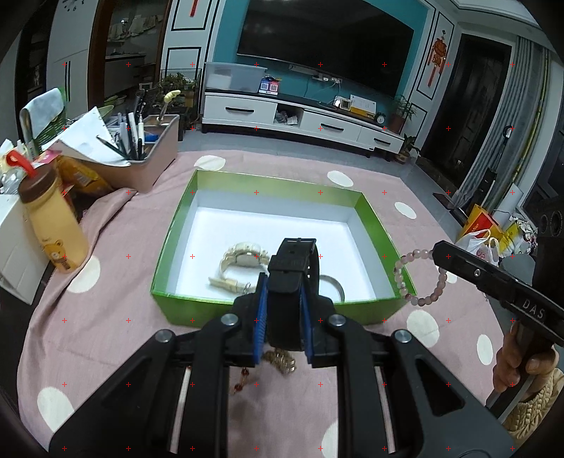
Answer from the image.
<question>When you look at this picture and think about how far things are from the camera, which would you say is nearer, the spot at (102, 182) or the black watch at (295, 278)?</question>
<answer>black watch at (295, 278)</answer>
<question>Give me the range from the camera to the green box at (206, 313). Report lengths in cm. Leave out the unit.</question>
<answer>17.4</answer>
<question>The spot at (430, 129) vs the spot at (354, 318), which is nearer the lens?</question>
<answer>spot at (354, 318)</answer>
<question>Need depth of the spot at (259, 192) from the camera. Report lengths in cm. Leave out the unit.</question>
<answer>33.4</answer>
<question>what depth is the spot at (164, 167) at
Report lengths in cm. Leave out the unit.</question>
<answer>40.3</answer>
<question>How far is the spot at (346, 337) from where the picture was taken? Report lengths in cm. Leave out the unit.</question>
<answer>6.7</answer>
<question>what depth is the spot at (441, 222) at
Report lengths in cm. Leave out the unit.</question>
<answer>151.0</answer>
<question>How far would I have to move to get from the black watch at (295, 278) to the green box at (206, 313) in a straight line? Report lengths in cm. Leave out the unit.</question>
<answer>11.2</answer>
